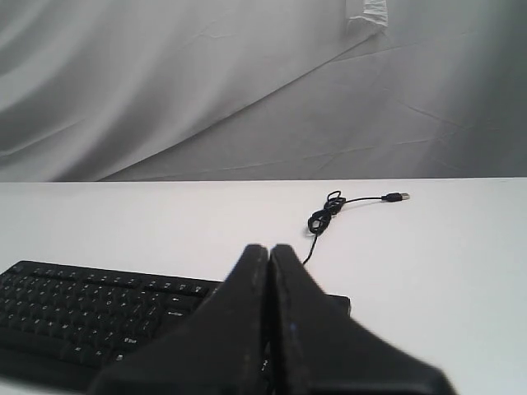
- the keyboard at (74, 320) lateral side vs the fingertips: left
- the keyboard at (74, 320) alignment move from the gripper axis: 19.0 cm left, 20.3 cm down
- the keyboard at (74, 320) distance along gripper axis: 24.1 cm
